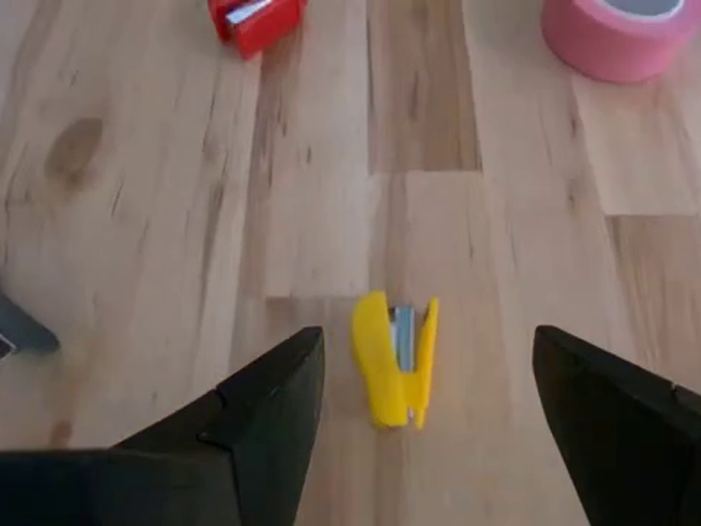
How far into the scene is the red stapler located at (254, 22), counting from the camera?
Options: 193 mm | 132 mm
193 mm
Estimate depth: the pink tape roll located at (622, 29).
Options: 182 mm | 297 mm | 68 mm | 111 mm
182 mm
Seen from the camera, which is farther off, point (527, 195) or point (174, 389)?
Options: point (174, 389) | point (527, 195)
point (527, 195)
